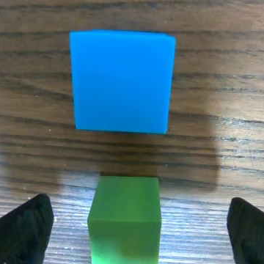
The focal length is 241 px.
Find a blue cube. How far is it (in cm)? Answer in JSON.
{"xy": [121, 81], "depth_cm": 6.2}
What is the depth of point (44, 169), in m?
0.105
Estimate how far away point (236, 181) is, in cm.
10.6
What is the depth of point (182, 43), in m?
0.083
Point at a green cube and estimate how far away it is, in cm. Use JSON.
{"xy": [124, 218], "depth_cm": 8.3}
